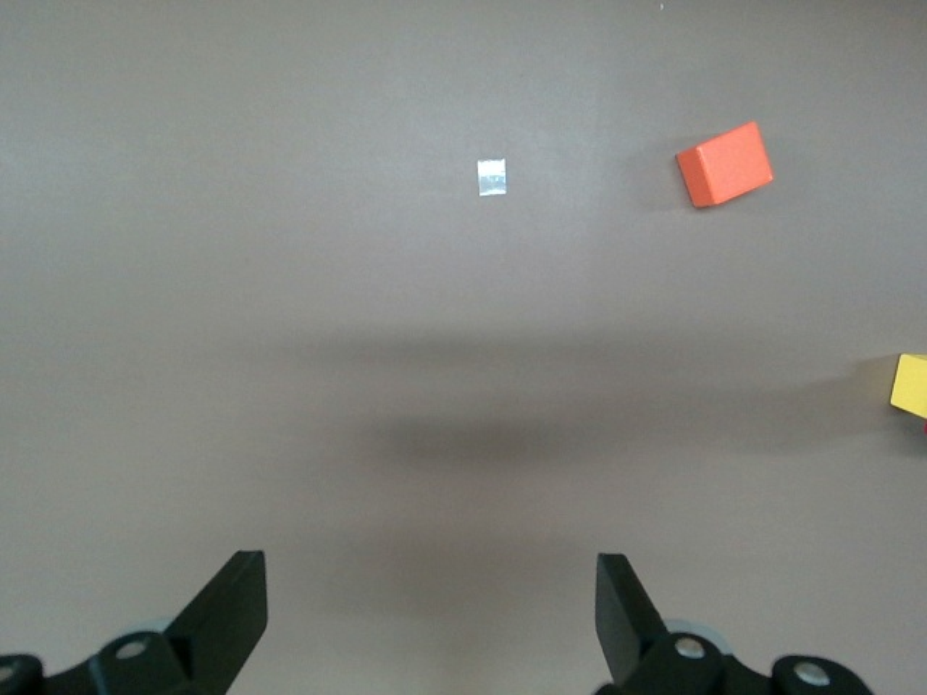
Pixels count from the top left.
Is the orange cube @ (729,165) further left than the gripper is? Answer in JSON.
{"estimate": false}
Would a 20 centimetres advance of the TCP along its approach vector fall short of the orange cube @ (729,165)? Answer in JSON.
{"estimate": true}
